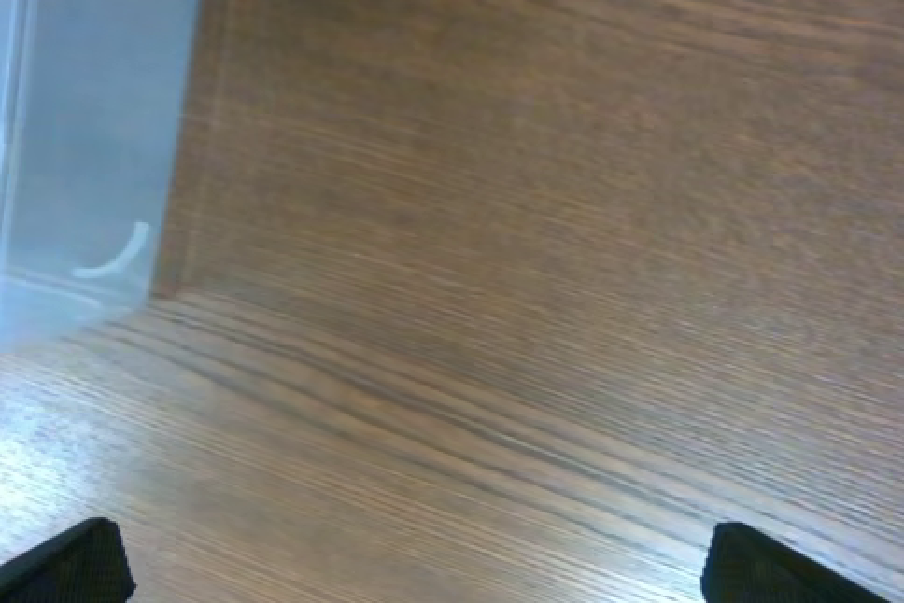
Input: up/down in my cam frame to face the container at x=0, y=96
Output: Up.
Input: What distance along the pointing axis separates the jaws from the container at x=0, y=96 (centimeters)?
Output: Around 7.5 cm.
Input: Please report the left/right offset of the container at x=0, y=96 from the gripper. In centimeters, please.
Output: Left 9.4 cm.
